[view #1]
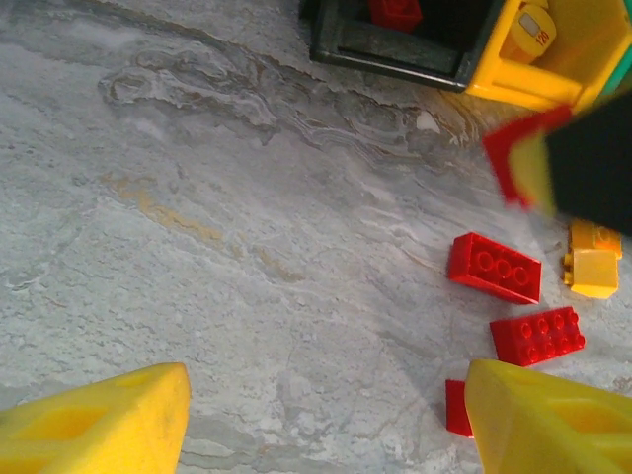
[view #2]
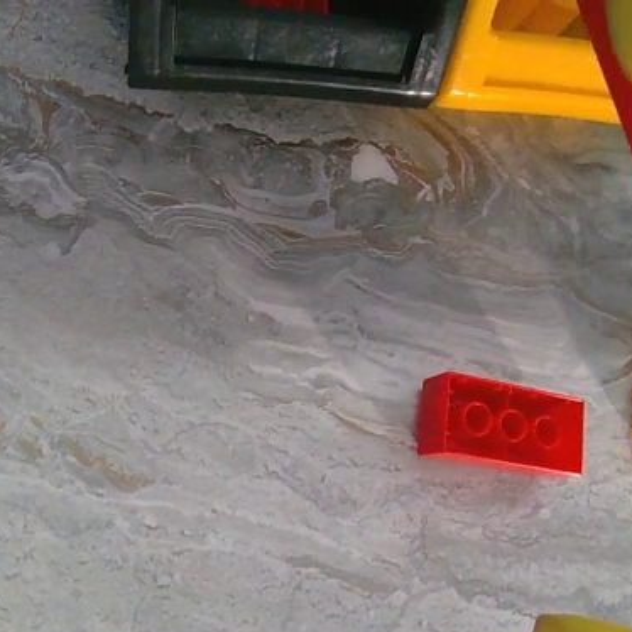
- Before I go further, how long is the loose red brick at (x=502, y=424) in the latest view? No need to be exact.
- It comes to about 68mm.
